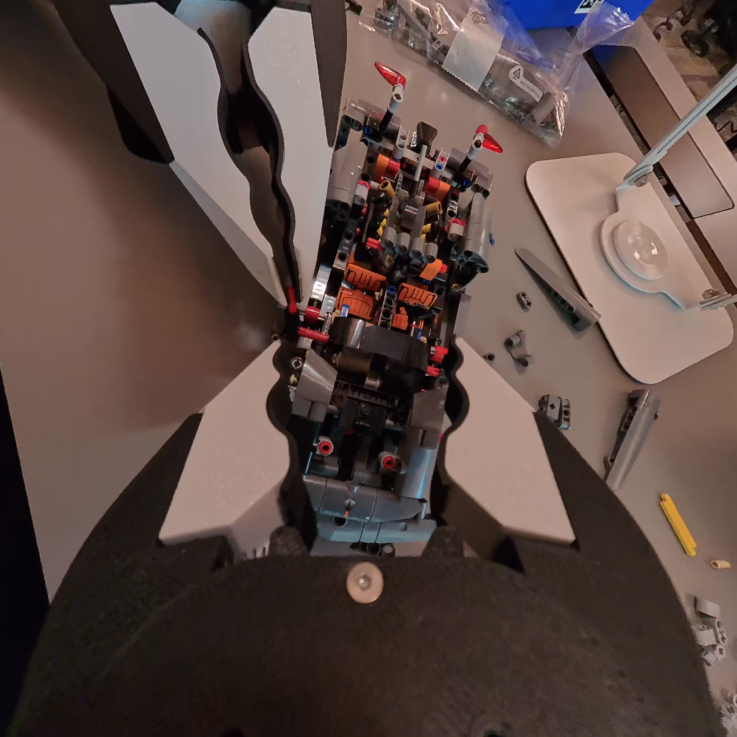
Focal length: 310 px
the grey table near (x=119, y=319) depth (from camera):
0.172 m
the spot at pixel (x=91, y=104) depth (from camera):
0.198 m
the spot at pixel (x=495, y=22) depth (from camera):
0.294 m
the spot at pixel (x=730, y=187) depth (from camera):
0.385 m
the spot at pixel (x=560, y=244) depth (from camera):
0.274 m
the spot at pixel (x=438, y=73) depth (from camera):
0.295 m
